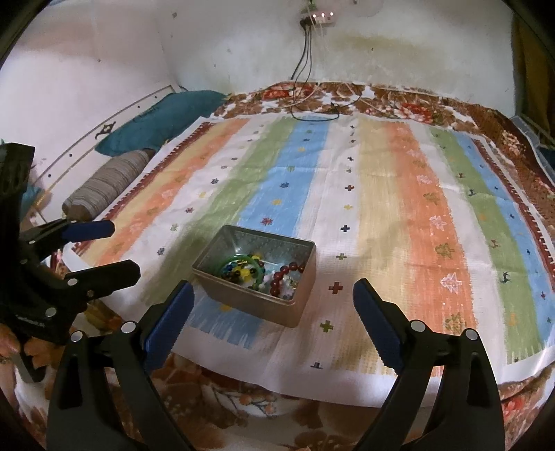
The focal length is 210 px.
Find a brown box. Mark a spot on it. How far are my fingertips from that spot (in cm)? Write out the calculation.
Where the fingertips would meet: at (278, 285), depth ≈ 12.9 cm
Brown box: at (232, 240), depth ≈ 33.0 cm
Ahead = object depth - fingertip depth = 33.0 - 12.9 = 20.1 cm
Right of the fingertips ≈ -7.1 cm
Down from the fingertips ≈ -1.6 cm
Total distance = sqrt(ahead^2 + right^2 + down^2) = sqrt(20.1^2 + (-7.1)^2 + (-1.6)^2) = 21.4 cm
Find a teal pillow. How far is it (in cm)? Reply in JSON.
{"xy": [178, 110], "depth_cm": 85.2}
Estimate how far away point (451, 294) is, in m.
0.228
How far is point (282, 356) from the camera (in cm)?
21.6
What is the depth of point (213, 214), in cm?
43.4
